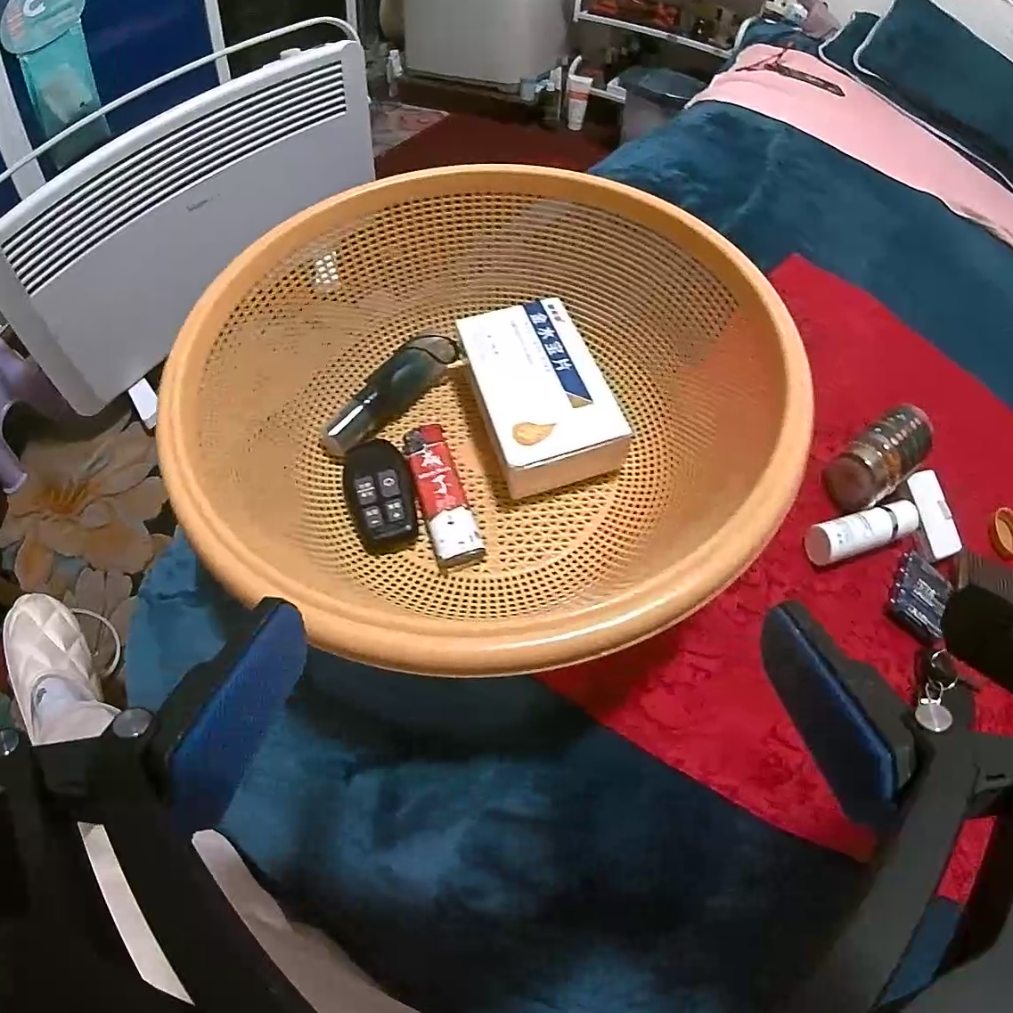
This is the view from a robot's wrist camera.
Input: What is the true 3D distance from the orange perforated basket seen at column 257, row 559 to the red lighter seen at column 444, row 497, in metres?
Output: 0.12
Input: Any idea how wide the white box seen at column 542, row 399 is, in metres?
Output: 0.06
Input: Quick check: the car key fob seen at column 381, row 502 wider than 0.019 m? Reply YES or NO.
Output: YES
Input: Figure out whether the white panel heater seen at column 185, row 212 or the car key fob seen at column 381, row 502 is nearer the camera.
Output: car key fob
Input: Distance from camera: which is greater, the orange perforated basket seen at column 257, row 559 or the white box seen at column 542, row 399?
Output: white box
